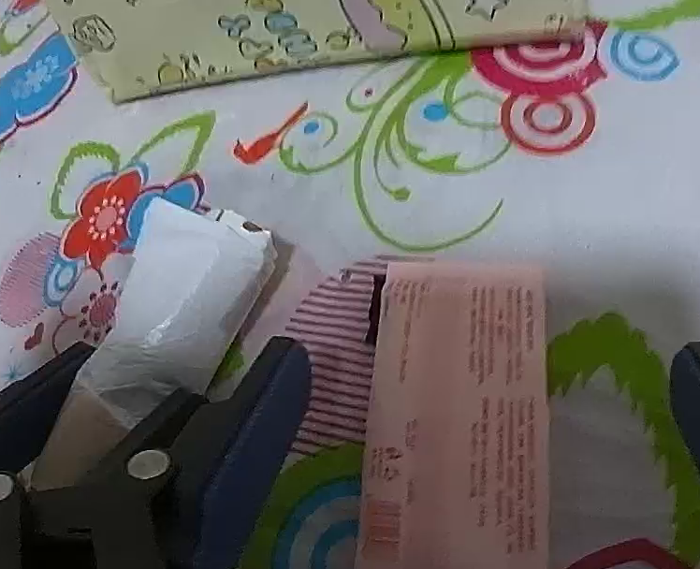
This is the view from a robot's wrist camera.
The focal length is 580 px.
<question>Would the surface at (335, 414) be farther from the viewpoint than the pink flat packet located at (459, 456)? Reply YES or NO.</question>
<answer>YES</answer>
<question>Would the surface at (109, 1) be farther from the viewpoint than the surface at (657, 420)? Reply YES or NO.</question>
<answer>YES</answer>
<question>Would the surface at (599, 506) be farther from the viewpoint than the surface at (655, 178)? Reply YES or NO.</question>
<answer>NO</answer>
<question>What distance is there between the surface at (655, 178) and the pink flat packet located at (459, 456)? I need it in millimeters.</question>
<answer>96</answer>
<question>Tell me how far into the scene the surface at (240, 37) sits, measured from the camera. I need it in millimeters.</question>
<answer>187</answer>
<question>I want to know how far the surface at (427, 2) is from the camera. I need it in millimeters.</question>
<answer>167</answer>
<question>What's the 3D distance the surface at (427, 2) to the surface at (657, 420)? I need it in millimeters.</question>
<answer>141</answer>
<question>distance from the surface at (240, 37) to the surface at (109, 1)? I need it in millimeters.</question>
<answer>52</answer>
